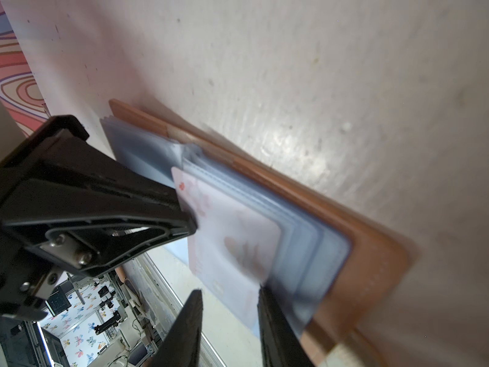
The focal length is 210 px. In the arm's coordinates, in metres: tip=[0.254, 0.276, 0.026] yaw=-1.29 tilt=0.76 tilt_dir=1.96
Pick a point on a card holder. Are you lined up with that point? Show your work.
Card holder: at (370, 254)
Where the gripper would land if it went straight down: (250, 282)
Gap right in the image ≈ 0.039 m
Gap up in the image ≈ 0.045 m
Image right, in the arm's axes = (cos(yaw), sin(yaw)) = (cos(-1.29), sin(-1.29)) = (0.277, -0.961)
Image up, in the arm's axes = (-sin(yaw), cos(yaw)) = (0.961, 0.277)
Move = gap right × image right + gap up × image up = 0.039 × (0.277, -0.961) + 0.045 × (0.961, 0.277) = (0.054, -0.025) m
Goal = tip + move = (0.254, 0.276) + (0.054, -0.025) = (0.308, 0.251) m
Distance to move = √(0.054² + (-0.025)²) = 0.060 m
Lined up (within 0.02 m)? 0.060 ≥ 0.02, so no
